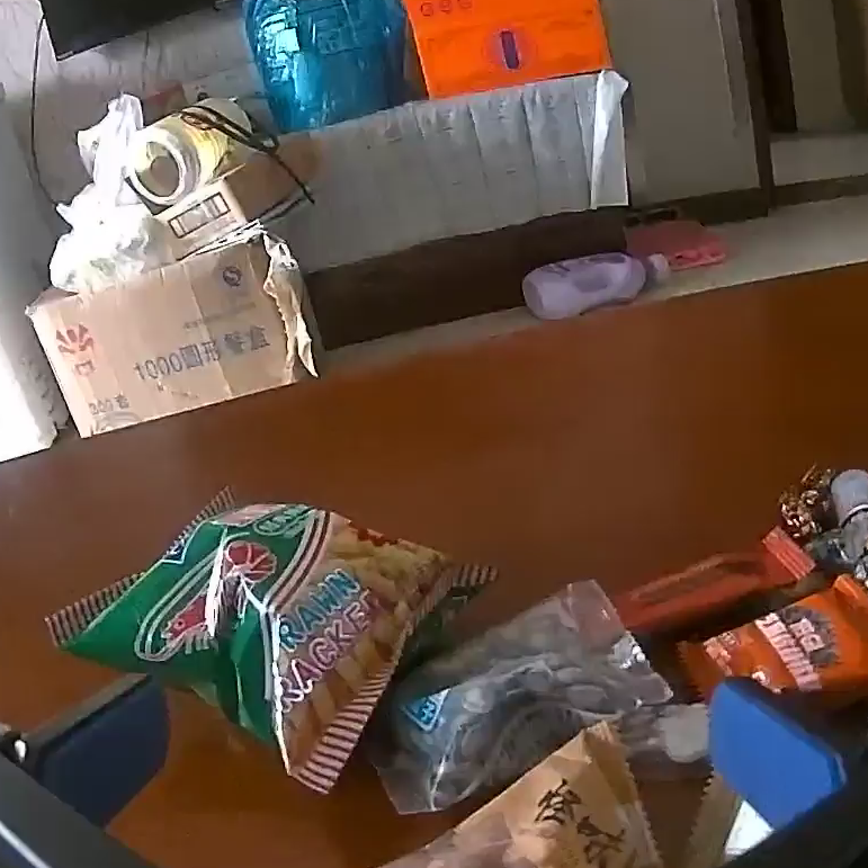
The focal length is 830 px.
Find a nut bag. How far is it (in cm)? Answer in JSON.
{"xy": [288, 613], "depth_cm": 26.7}
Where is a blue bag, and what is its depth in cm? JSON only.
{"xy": [325, 28], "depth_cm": 162.3}
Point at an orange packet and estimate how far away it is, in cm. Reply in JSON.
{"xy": [839, 647], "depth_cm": 25.5}
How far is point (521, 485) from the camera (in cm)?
41.5
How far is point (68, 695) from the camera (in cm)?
34.9
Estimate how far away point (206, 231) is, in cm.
143.2
